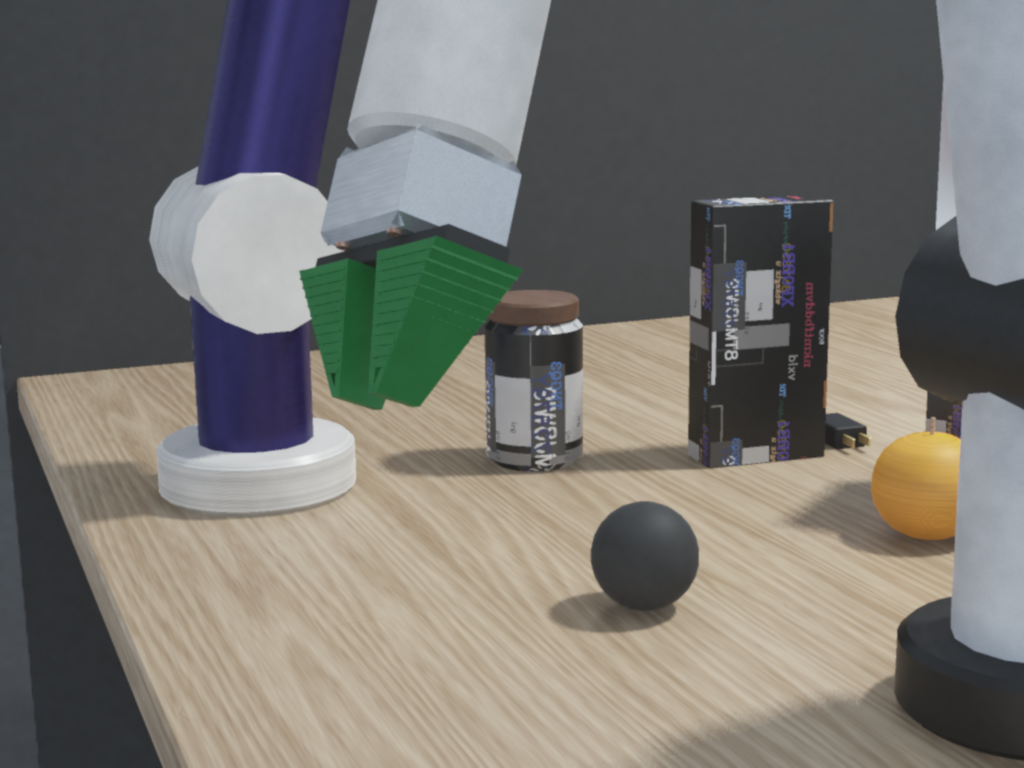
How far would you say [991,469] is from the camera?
0.63 m

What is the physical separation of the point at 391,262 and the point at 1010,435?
292 mm

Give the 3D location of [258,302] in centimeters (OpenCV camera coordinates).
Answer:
(-15.6, -5.0, 93.8)

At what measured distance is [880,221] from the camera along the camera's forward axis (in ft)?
5.49

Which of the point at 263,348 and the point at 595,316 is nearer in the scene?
the point at 263,348

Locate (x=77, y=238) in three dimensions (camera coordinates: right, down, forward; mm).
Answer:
(-386, -129, 1353)

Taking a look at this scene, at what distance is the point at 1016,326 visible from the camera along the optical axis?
1.968 feet

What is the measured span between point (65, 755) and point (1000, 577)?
3.474ft

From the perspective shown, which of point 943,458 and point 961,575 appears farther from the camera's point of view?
point 943,458

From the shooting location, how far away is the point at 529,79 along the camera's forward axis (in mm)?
500

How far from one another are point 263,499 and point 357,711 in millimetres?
295

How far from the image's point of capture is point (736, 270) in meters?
1.02

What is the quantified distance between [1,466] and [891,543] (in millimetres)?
3196

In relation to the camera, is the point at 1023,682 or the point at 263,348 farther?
the point at 263,348

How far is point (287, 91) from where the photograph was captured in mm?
937

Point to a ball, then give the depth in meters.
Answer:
(644,555), 0.767 meters

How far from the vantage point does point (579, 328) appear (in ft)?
3.42

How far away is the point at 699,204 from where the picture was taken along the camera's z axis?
1.03m

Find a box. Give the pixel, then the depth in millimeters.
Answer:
(759,329), 1039 millimeters
